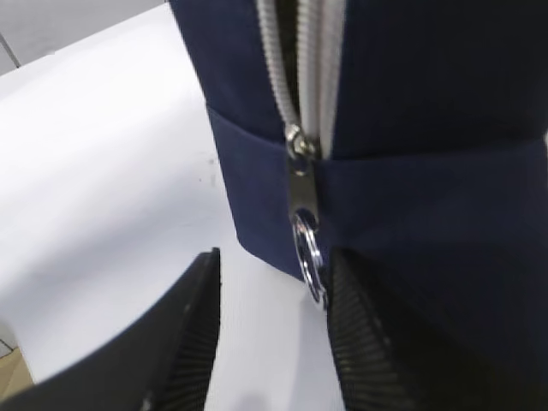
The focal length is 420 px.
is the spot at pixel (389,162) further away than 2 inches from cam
Yes.

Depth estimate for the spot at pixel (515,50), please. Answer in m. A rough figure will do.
Approx. 0.08 meters.

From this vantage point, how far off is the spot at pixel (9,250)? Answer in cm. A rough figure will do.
Approx. 27 centimeters.

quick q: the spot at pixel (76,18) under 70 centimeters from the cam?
No.

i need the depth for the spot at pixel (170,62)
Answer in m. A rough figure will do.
Approx. 0.46 meters.

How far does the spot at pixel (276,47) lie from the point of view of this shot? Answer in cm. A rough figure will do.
Approx. 9 centimeters.

